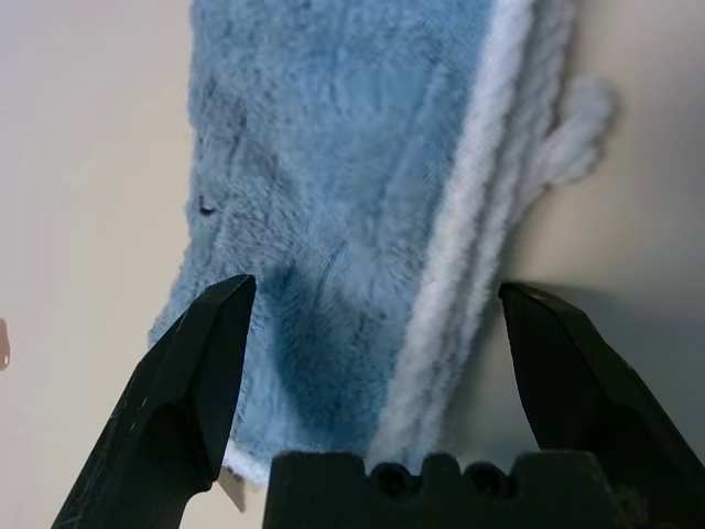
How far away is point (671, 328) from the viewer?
0.10m

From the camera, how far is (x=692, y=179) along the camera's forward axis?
0.10 m

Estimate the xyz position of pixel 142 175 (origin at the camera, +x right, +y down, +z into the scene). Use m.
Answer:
(-0.086, -0.037, 0.182)

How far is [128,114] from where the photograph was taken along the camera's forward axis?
189 mm

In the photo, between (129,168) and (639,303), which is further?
(129,168)

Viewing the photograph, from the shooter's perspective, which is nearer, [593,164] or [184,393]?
[184,393]

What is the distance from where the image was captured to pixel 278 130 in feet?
0.45

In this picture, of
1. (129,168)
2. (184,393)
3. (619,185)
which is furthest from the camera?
(129,168)

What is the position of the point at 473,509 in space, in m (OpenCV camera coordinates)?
(0.017, 0.033, 0.057)

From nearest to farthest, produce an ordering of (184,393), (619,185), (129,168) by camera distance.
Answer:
1. (184,393)
2. (619,185)
3. (129,168)

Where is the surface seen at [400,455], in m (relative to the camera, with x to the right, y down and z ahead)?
(0.014, 0.051, 0.115)

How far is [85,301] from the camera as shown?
0.20m

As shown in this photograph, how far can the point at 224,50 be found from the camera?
0.15 meters

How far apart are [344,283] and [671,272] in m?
0.08

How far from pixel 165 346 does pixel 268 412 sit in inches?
2.26

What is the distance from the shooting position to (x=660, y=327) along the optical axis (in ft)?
0.33

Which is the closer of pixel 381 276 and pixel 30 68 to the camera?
pixel 381 276

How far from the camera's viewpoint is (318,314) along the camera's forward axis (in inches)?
5.09

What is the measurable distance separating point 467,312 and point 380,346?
0.03 meters

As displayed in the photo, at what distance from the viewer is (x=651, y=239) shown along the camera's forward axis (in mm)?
101

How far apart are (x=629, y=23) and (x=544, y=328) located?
7.8cm

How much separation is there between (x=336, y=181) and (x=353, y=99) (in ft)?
0.08
